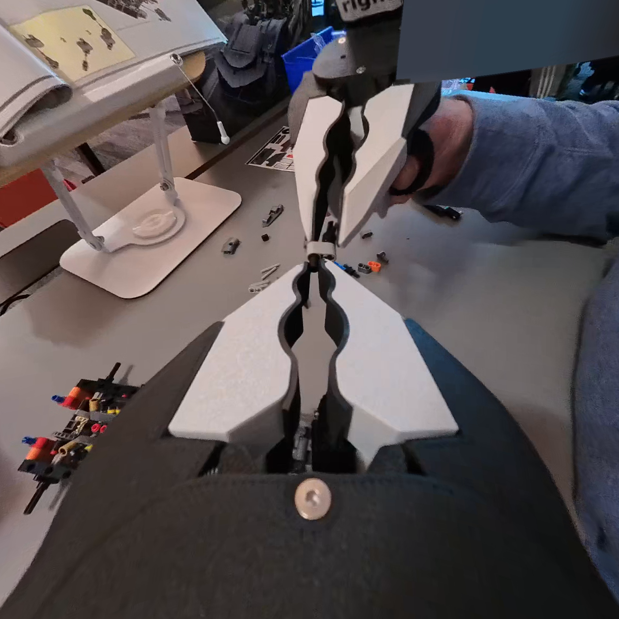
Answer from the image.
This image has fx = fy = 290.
Prompt: How far does the camera sit from the point at <89, 43>? Answer in cm.
Response: 27.1

Prompt: Next, the distance between the point at <266, 593> and the point at <558, 108>. Answer in cm.
Response: 36.1

Prompt: depth of the point at <422, 447>
Answer in cm.
Response: 6.2

Prompt: Which is at less depth: the point at <438, 271> or the point at <59, 455>?
Response: point at <59, 455>

Prompt: What's the distance between the point at <378, 321> and the point at <422, 447>? Answer in cm.
Response: 4.1

